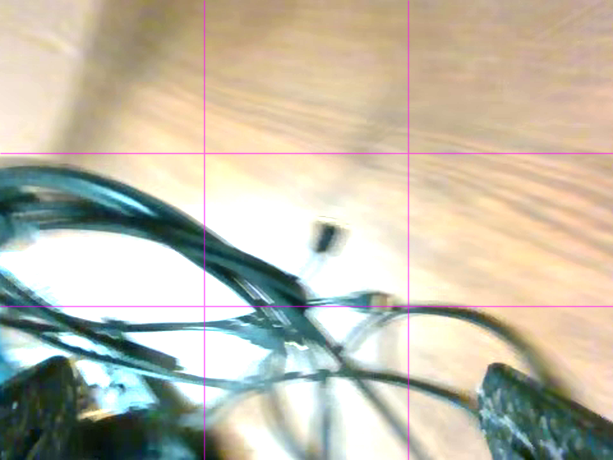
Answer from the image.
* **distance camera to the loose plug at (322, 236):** 358 mm
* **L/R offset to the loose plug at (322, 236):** 34 mm right
